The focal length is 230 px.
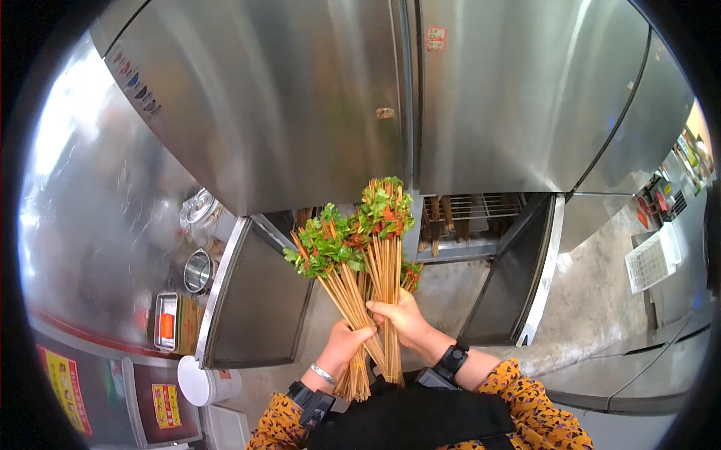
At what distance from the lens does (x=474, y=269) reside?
1409mm

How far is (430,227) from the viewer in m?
1.272

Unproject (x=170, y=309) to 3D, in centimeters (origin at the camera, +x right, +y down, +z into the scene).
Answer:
(-135.8, 47.9, 105.7)

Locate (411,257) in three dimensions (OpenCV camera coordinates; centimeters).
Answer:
(19.7, 9.7, 112.6)

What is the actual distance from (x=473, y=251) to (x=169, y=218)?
2252 millimetres

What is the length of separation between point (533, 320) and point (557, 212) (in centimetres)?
37.8

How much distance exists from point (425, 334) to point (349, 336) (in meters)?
0.127

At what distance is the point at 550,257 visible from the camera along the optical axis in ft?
1.714

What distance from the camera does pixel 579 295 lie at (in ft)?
3.726

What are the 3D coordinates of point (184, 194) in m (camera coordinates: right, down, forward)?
(-1.546, -0.360, 1.425)

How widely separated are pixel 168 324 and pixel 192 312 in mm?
223

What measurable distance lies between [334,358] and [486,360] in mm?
250

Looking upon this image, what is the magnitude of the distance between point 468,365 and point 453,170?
90.1cm

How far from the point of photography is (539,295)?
0.486m

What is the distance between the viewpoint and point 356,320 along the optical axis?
396 millimetres

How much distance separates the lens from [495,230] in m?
1.235

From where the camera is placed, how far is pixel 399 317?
364mm

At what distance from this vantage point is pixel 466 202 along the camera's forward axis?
111.3cm
